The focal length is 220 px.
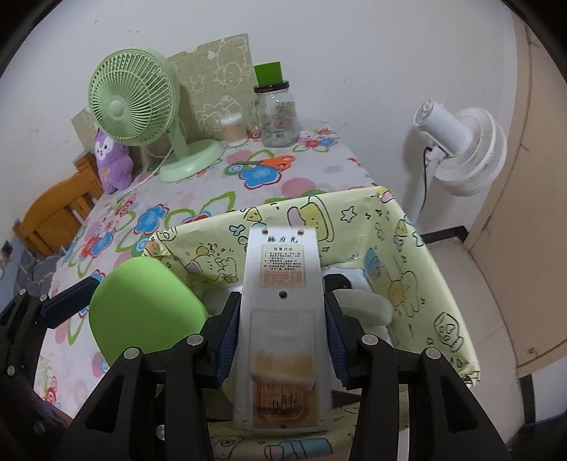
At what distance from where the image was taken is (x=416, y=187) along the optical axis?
0.72 m

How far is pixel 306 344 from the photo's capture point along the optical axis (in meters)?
0.10

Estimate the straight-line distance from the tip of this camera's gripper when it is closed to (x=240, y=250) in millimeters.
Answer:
64

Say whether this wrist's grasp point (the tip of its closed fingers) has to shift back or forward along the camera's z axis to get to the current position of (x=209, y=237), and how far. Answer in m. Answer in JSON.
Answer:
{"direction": "forward", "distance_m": 0.033}

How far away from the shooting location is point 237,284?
206mm

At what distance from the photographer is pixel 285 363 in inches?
3.52

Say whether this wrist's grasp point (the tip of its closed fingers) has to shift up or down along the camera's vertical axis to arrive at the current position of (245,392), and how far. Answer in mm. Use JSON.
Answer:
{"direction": "down", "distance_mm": 30}

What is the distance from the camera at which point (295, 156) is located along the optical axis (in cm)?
40.2

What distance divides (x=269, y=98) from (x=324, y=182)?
0.21m

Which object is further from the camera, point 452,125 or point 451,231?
point 451,231

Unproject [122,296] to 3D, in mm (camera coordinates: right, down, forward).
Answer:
(-107, 36, 115)

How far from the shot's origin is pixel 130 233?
33.7cm

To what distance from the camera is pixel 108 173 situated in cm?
43.6

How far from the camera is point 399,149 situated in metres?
0.60

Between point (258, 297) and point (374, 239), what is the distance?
0.11 metres

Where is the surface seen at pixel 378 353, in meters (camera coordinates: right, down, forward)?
(0.036, 0.041, 0.068)

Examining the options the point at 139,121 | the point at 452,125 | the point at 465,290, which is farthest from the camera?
the point at 465,290

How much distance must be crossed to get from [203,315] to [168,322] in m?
0.03

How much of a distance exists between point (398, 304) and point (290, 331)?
9.1 centimetres

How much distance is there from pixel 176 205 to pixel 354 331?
1.221 ft

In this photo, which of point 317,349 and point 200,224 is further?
point 200,224

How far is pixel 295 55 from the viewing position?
1.279 ft

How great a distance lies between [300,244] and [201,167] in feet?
1.28

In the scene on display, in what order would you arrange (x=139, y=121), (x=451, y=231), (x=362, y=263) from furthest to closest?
(x=451, y=231)
(x=139, y=121)
(x=362, y=263)

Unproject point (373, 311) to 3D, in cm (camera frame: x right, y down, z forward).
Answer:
(6.4, 4.8, 13.8)

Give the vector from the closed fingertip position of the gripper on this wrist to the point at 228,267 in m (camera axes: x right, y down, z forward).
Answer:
(-0.048, -0.015, 0.057)

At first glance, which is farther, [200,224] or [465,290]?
[465,290]
